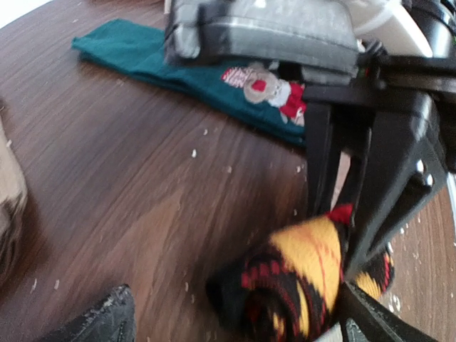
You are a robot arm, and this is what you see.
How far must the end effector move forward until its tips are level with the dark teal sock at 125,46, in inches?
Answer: around 6.5 inches
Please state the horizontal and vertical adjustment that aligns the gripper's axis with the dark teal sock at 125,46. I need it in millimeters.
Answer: 110 millimeters to the left, 121 millimeters up
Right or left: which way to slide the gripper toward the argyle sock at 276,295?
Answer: right
